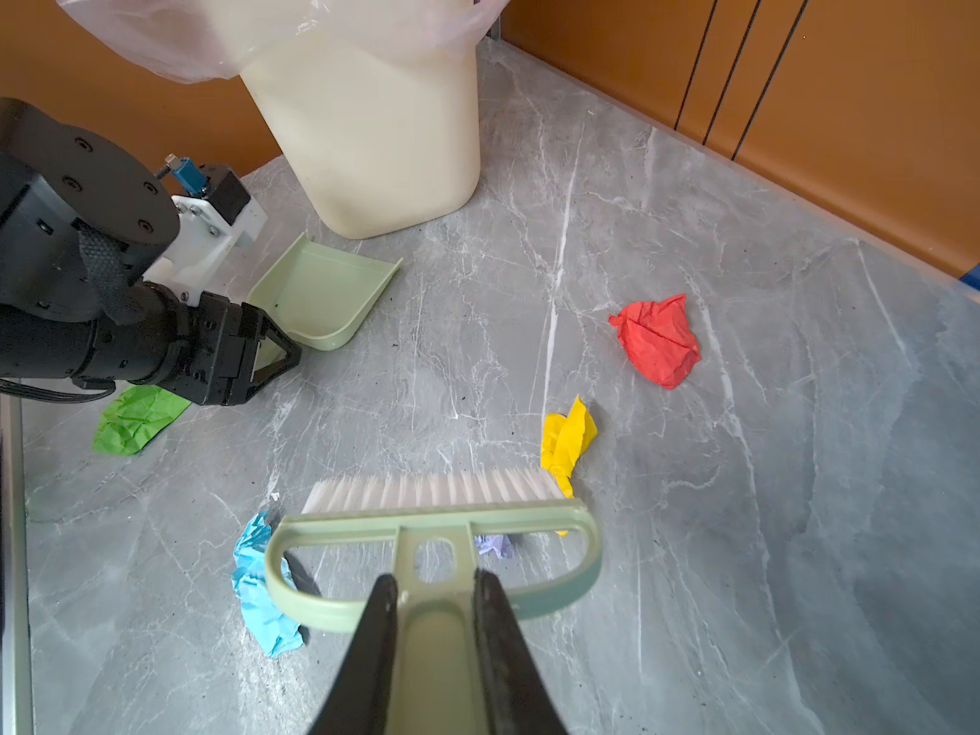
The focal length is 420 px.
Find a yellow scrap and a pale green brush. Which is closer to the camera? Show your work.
Yellow scrap: pixel (566, 442), depth: about 29.1 cm
Pale green brush: pixel (436, 513), depth: about 10.8 cm
Comparison: 10.8 < 29.1
Answer: pale green brush
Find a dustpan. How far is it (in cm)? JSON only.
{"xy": [319, 294], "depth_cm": 42.1}
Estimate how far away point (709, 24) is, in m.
0.40
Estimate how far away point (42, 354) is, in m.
0.20
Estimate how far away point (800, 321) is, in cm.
31.9
